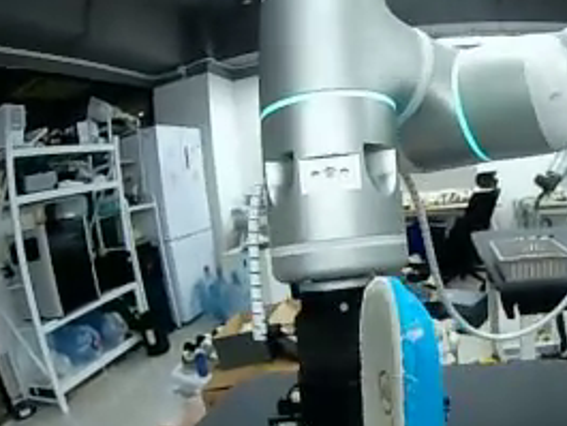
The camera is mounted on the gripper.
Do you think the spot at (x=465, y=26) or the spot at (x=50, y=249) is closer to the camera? The spot at (x=50, y=249).
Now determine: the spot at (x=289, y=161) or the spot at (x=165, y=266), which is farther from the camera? The spot at (x=165, y=266).
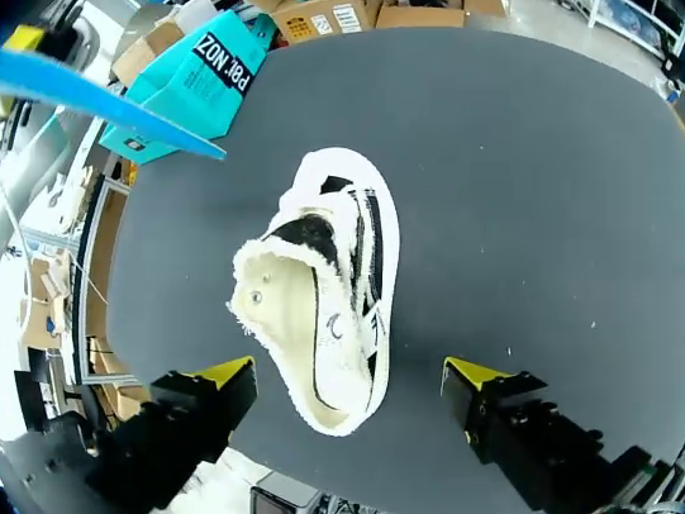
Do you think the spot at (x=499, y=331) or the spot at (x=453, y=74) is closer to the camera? The spot at (x=499, y=331).
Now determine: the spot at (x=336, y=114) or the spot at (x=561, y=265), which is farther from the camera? The spot at (x=336, y=114).
